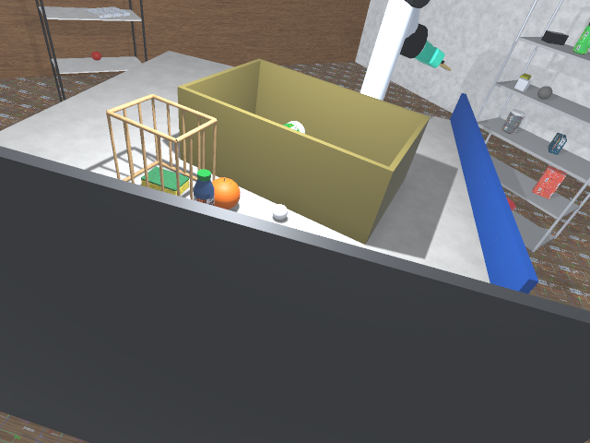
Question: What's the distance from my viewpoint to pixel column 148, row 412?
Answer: Around 85.4 centimetres.

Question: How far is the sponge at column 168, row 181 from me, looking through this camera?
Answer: Around 96.7 centimetres.

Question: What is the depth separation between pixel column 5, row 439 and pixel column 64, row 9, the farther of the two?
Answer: Around 120.7 centimetres.

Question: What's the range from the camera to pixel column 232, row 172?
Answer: Around 103.6 centimetres.

